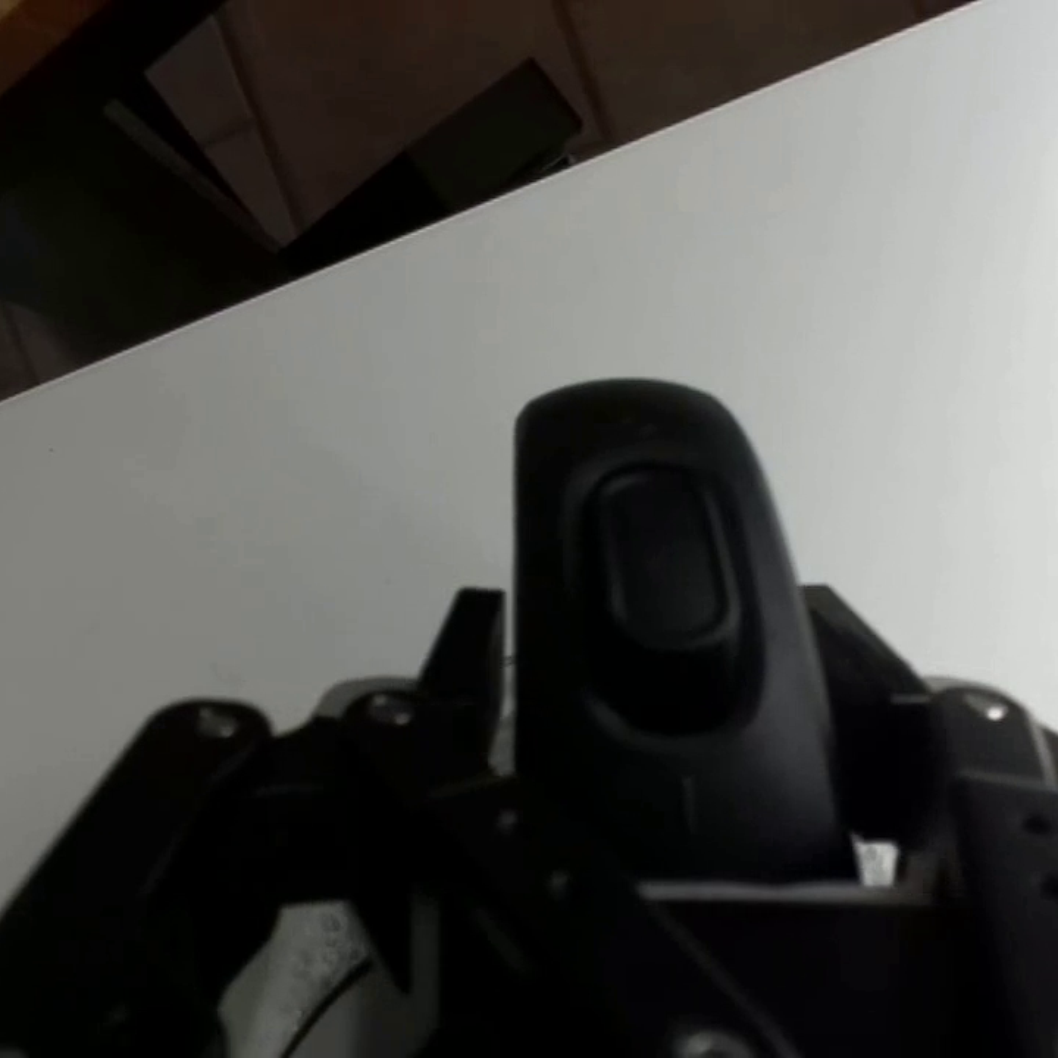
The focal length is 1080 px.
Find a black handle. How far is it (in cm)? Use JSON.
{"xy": [673, 736], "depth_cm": 13.3}
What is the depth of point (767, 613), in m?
0.14
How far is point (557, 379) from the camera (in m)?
0.32
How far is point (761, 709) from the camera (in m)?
0.13
